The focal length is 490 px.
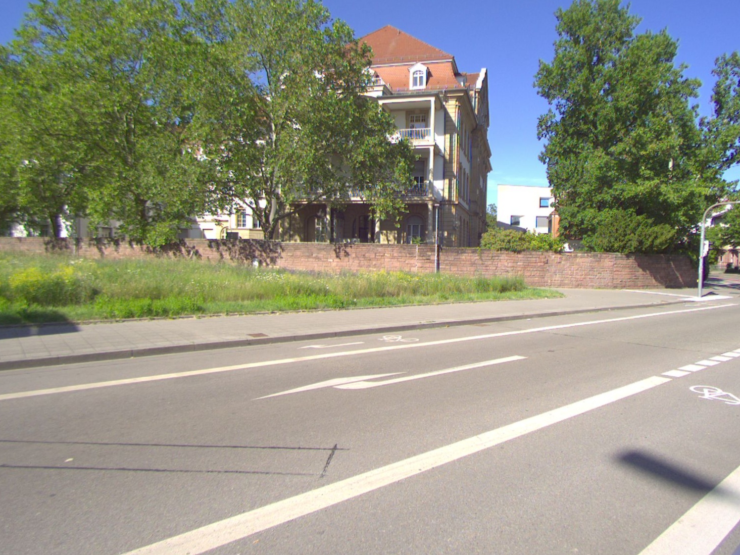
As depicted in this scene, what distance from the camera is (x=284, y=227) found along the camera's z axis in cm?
4654

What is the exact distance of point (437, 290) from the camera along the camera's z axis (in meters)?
19.3

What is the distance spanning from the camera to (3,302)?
10.4 meters

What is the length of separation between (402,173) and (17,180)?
26414 mm

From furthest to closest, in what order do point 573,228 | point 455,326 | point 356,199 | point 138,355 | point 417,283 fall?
1. point 573,228
2. point 356,199
3. point 417,283
4. point 455,326
5. point 138,355

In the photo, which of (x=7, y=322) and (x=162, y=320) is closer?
(x=7, y=322)

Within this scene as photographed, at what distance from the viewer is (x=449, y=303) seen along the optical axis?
1673 cm

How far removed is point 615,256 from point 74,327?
30.5 metres

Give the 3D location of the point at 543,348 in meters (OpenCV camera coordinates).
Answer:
(3.25, 1.28, 9.12)

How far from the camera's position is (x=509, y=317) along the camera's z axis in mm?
14418

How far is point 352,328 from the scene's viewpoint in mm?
10944

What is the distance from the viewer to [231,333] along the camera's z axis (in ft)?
32.1

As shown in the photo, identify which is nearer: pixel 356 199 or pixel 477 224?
pixel 356 199

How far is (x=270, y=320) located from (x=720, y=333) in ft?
35.1

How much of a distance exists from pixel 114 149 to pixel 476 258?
25196mm

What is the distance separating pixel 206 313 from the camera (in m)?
11.9

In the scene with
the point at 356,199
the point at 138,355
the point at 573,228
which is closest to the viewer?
the point at 138,355

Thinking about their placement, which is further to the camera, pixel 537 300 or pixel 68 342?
pixel 537 300

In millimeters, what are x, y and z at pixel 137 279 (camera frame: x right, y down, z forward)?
(-5916, 55, 12761)

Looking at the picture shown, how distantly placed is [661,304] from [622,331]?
1125 cm

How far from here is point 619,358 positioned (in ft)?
26.9

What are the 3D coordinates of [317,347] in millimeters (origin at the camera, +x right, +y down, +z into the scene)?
(-953, 1237, 9087)

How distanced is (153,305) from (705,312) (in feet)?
58.0
